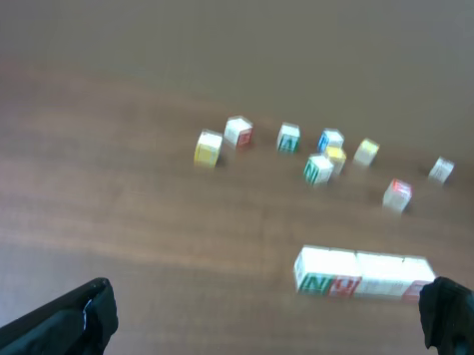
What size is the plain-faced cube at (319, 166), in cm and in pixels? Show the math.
Physical size ≈ 4.3 cm
Endpoints: (312, 183), (324, 157)
Apparent size = √((324 − 312)² + (183 − 157)²) = 29 px
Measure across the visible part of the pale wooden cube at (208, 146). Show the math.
Physical size ≈ 4.7 cm
Endpoints: (204, 164), (212, 131)
Apparent size = √((212 − 204)² + (164 − 131)²) = 34 px
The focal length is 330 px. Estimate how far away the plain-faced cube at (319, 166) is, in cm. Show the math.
Depth = focal length × physical size ÷ apparent size = 330 × 4.3 ÷ 29 = 48.9 cm
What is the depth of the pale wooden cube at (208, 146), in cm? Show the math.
Depth = focal length × physical size ÷ apparent size = 330 × 4.7 ÷ 34 = 45.6 cm
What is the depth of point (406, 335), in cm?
31.3
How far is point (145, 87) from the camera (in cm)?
57.5
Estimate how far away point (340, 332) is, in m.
0.295
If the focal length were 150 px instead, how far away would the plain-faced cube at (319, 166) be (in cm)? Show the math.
Depth = focal length × physical size ÷ apparent size = 150 × 4.3 ÷ 29 = 22.2 cm
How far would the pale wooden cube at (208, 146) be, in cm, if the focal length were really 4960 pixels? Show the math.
Depth = focal length × physical size ÷ apparent size = 4960 × 4.7 ÷ 34 = 685.6 cm
